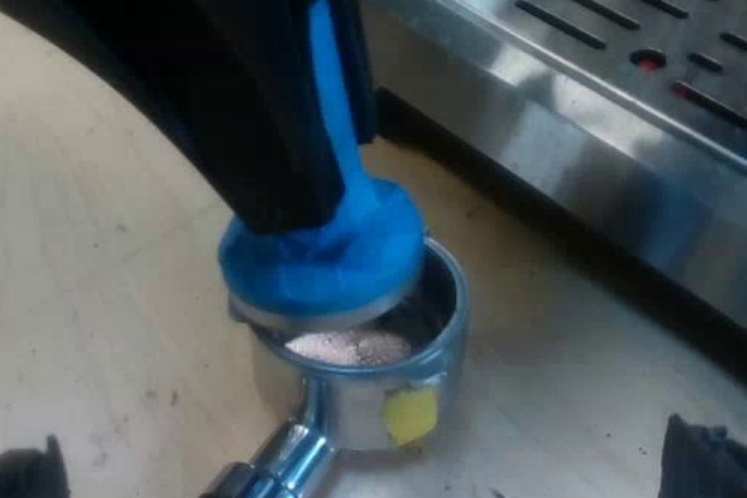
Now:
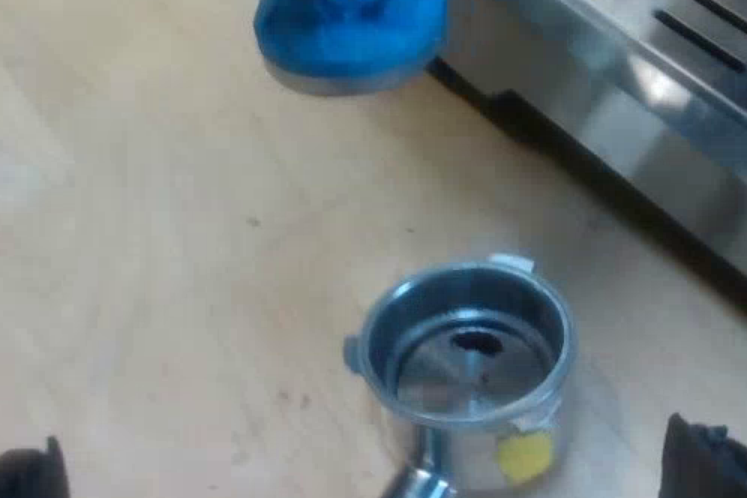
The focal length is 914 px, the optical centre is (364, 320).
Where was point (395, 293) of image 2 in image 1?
hidden
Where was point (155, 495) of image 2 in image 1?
out of view
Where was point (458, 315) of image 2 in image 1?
hidden
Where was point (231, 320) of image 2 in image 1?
[96, 323]
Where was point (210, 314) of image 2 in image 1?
[73, 318]
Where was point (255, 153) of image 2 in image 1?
[127, 164]
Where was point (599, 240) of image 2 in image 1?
[478, 232]
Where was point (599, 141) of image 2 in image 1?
[471, 129]
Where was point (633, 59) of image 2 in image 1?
[497, 41]
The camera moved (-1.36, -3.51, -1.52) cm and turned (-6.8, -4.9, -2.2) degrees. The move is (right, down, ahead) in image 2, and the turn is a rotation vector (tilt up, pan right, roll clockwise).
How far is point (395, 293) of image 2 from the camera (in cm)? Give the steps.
Match in image 1: hidden, so can't triangulate
Estimated depth ~ 25.0 cm
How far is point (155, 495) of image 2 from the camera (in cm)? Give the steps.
Match in image 1: out of view, so can't triangulate
Estimated depth ~ 26.7 cm
